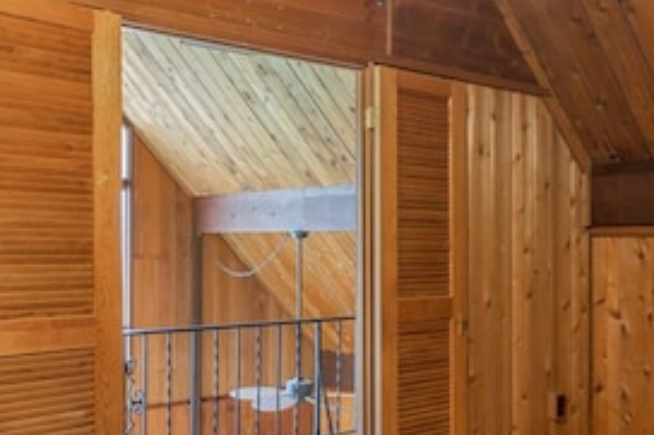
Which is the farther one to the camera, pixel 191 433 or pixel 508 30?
pixel 191 433

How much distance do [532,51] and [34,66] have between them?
2.48 metres

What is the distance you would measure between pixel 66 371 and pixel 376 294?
1.33m

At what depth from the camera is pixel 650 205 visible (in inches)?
168

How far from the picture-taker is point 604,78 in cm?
402

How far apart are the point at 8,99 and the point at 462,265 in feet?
6.78

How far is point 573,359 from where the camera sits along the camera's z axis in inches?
170

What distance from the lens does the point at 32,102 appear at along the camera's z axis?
2466 mm

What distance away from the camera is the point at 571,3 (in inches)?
149

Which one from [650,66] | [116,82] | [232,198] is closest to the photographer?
[116,82]

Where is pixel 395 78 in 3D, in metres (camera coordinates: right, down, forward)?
(0.27, -0.56, 3.47)

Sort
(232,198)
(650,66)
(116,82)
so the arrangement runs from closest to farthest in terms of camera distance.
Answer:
1. (116,82)
2. (650,66)
3. (232,198)

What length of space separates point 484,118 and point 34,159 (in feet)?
7.05

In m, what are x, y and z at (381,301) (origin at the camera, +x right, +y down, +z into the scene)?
(0.21, 0.34, 3.37)

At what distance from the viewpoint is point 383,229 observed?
3.39 metres

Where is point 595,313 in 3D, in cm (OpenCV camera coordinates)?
(140, 51, 447)

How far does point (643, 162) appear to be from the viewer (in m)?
4.32

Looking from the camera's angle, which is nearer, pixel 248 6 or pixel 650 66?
pixel 248 6

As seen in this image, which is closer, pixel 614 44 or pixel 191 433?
pixel 614 44

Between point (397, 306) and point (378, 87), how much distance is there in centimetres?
88

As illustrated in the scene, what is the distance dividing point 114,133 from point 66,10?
389mm

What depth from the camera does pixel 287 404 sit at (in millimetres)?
5470

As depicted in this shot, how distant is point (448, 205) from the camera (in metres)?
3.64
